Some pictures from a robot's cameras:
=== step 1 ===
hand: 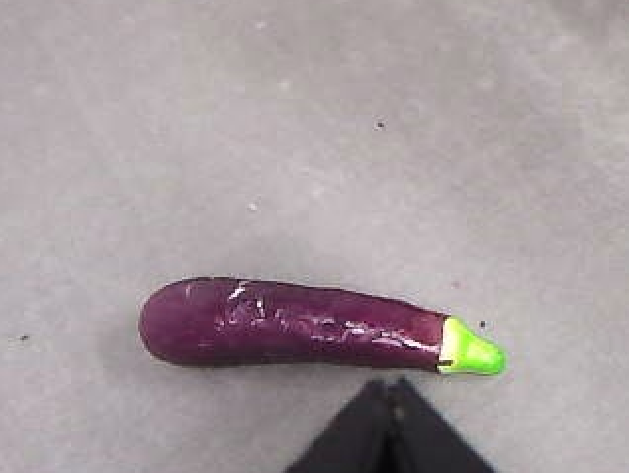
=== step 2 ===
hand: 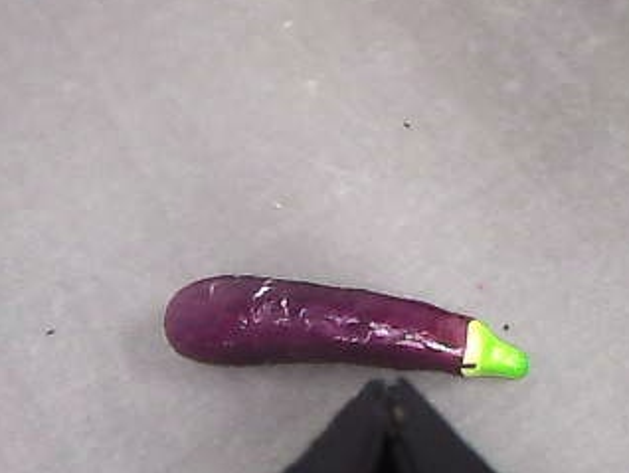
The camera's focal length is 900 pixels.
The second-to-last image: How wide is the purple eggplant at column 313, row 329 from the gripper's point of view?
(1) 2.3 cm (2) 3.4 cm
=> (2) 3.4 cm
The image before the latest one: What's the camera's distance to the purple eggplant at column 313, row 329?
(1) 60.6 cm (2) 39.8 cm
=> (2) 39.8 cm
